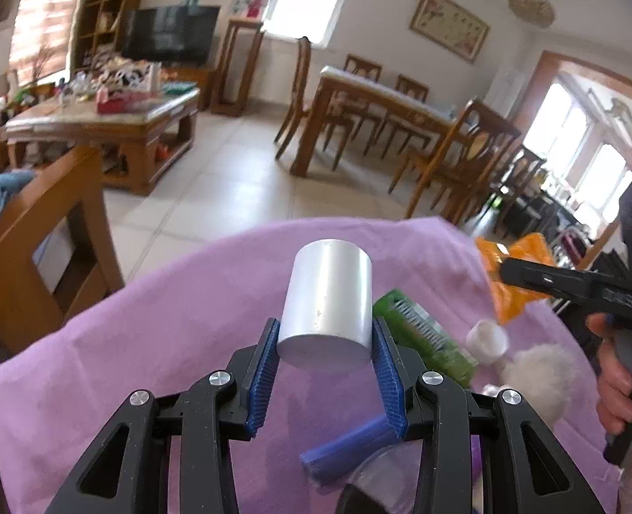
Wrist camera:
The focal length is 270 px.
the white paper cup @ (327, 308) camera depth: 0.11 m
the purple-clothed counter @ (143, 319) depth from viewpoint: 0.14 m
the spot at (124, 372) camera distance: 0.11 m
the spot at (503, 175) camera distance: 2.39 m
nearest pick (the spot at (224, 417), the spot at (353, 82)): the spot at (224, 417)
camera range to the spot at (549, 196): 2.17 m
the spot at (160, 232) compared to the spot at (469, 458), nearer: the spot at (469, 458)
